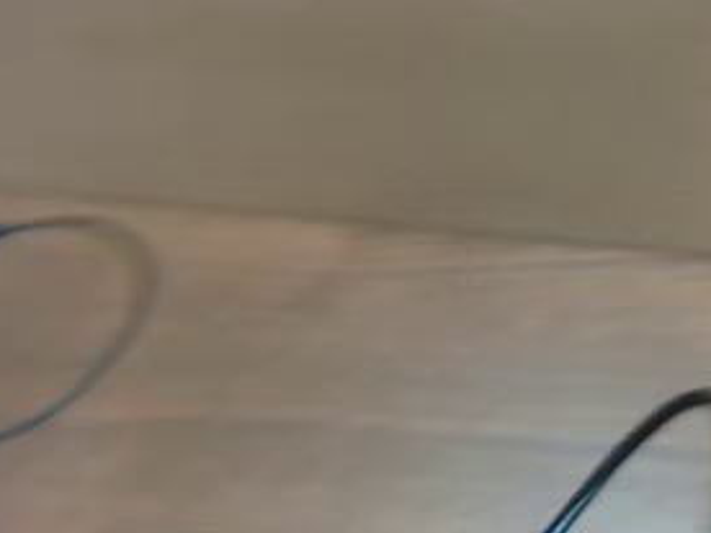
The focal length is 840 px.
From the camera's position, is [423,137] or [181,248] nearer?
[423,137]

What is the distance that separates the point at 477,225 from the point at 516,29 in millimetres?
185

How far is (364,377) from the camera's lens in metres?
0.586

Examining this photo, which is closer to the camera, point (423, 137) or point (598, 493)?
point (598, 493)

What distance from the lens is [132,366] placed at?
60.6cm

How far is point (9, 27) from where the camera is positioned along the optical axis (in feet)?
1.855

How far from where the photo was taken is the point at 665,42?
47.0 centimetres

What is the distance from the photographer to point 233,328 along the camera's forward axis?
617mm

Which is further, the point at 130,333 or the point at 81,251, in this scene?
the point at 81,251

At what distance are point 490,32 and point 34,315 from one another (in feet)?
1.219

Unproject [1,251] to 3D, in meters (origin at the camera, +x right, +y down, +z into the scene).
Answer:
(-0.249, -0.009, 0.669)

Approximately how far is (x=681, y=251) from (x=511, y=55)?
22.6cm

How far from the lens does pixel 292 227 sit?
2.176 feet

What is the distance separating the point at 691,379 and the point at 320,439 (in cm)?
26.1

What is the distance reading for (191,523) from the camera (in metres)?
0.539

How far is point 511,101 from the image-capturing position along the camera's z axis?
1.741 ft

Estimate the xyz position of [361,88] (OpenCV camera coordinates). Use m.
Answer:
(0.007, -0.112, 0.548)

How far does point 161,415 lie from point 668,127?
0.383 metres

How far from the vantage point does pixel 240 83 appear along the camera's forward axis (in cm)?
56.5

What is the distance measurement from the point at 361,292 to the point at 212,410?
0.132m

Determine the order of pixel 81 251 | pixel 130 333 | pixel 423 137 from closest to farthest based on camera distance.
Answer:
pixel 423 137, pixel 130 333, pixel 81 251

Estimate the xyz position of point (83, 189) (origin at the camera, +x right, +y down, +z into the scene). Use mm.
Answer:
(-197, -56, 686)

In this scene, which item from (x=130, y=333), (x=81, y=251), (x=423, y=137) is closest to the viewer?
(x=423, y=137)
